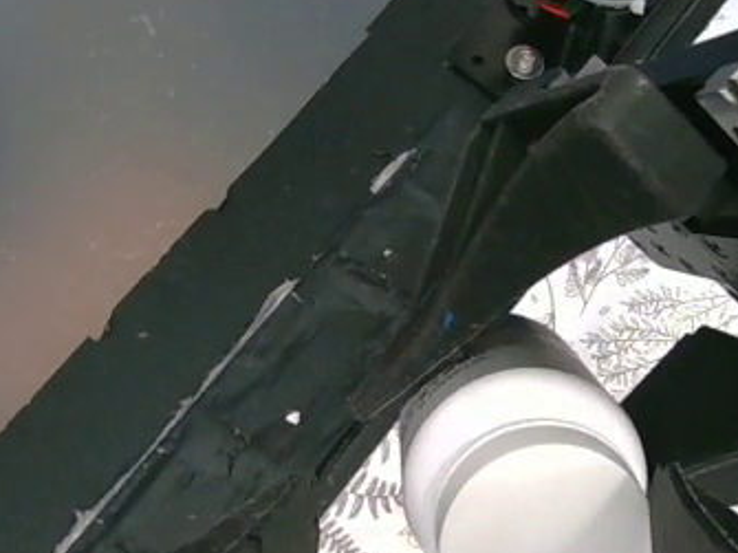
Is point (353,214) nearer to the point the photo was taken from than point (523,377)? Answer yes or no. No.
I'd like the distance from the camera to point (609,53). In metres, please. Roughly 0.450 meters.
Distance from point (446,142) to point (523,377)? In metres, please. Roughly 0.285 meters.
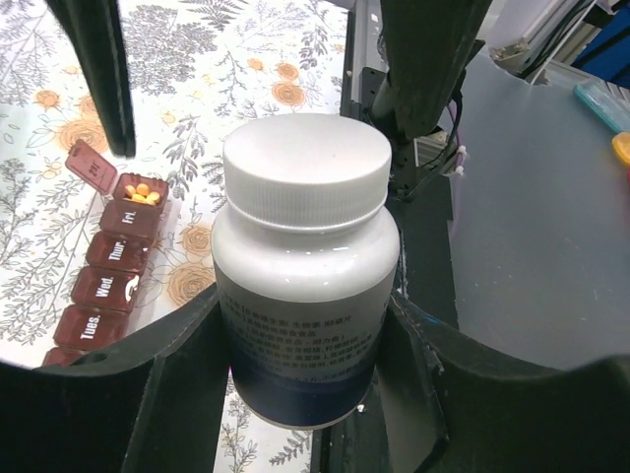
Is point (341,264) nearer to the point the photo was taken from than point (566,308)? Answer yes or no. Yes.
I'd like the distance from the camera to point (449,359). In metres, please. Roughly 0.072 meters.
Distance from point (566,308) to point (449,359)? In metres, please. Roughly 0.425 meters.
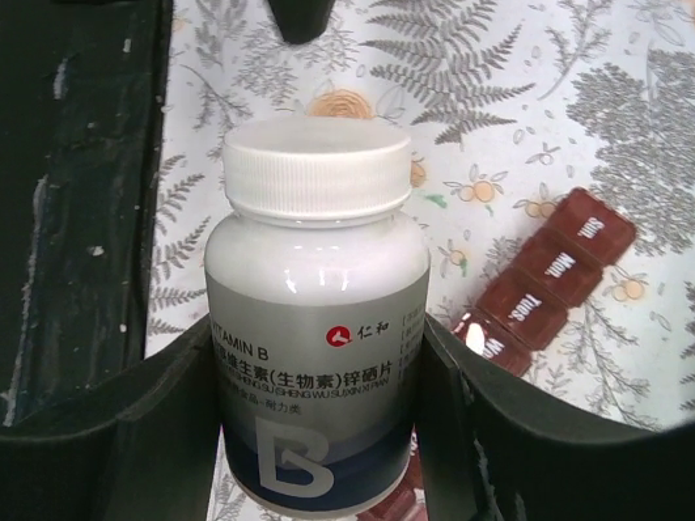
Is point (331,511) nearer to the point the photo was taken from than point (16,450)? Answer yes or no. No.
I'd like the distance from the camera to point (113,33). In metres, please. Roughly 0.352 meters.
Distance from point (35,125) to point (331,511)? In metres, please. Roughly 0.332 meters.
